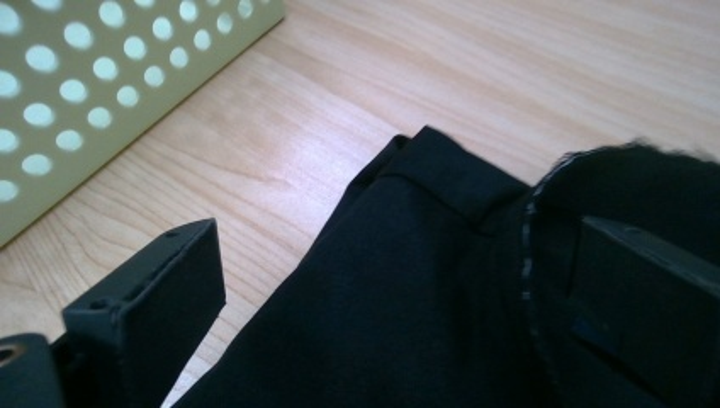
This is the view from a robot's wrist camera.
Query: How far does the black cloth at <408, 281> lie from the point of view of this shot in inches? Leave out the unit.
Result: 4.2
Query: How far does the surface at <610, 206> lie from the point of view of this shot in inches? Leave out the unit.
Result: 4.1
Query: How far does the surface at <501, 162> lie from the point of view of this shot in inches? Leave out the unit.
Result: 6.4
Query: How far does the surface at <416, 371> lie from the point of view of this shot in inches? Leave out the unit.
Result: 3.9
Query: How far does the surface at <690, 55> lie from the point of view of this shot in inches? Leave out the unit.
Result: 7.3
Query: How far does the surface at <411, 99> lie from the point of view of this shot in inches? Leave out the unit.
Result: 7.2
